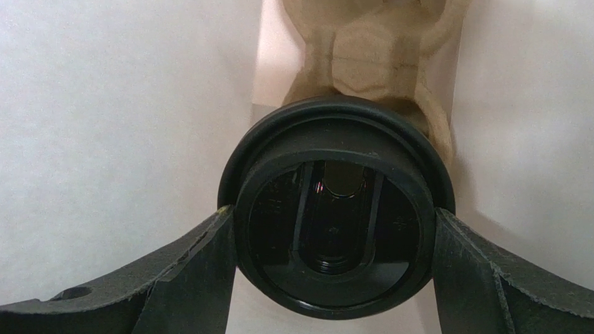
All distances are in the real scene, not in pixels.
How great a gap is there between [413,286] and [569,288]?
0.065 metres

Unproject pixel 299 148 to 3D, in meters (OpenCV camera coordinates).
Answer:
(0.001, -0.006, 0.124)

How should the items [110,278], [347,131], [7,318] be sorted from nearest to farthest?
[7,318] → [110,278] → [347,131]

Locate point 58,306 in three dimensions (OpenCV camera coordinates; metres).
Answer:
(-0.035, 0.020, 0.062)

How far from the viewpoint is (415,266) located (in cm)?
13.3

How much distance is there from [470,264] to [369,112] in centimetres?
5.7

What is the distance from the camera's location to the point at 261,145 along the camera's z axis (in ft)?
0.464

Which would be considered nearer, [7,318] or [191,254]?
[7,318]

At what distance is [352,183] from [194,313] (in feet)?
0.205

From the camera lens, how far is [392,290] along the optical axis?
13.8cm

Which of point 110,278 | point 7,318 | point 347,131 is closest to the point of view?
point 7,318

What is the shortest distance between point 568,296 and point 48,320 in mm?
82

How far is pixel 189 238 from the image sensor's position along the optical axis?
4.46 inches

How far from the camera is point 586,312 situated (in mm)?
56

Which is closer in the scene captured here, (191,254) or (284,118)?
(191,254)

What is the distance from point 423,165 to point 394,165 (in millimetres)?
21

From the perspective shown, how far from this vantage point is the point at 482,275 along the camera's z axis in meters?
0.091

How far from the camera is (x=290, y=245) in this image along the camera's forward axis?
5.49 inches

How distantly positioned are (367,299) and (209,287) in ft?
0.190

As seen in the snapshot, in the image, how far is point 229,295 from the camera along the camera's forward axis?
0.433ft

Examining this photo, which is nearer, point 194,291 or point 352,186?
point 194,291

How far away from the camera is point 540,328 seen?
0.210ft

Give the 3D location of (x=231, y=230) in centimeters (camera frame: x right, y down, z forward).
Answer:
(-2.1, 2.1, 13.5)
